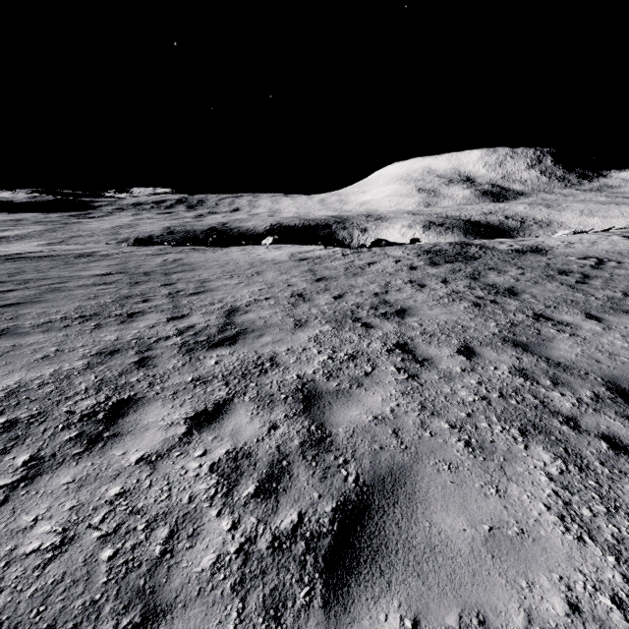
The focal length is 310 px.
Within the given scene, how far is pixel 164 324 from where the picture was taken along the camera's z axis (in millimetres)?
6434

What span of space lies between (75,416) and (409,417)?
3603 mm

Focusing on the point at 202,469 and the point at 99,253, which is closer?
the point at 202,469

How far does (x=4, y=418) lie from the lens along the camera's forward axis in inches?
130

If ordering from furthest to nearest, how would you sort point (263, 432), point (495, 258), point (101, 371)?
point (495, 258)
point (101, 371)
point (263, 432)

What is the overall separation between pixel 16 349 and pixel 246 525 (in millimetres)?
5138

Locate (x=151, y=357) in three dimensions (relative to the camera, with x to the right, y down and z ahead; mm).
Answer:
(-2535, 666, 4902)

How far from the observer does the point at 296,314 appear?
7.16 metres

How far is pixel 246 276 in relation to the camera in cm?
1161

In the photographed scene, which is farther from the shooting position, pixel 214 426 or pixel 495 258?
pixel 495 258

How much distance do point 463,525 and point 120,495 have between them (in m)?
2.52

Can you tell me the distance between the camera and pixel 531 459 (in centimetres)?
284

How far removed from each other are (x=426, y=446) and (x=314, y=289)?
6.93 metres

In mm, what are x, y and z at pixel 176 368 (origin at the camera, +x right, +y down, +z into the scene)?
(-2005, 778, 4566)

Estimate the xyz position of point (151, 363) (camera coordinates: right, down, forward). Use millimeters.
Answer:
(-2434, 728, 4707)

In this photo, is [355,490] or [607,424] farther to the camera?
[607,424]

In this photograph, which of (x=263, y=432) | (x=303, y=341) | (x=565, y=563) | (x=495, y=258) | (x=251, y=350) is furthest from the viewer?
(x=495, y=258)

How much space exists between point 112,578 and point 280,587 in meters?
0.98

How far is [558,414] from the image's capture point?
11.6 ft

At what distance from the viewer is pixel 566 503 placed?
238 centimetres

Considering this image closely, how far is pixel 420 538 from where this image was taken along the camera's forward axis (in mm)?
2094

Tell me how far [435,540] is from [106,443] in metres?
2.91

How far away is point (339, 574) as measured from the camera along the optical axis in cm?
187
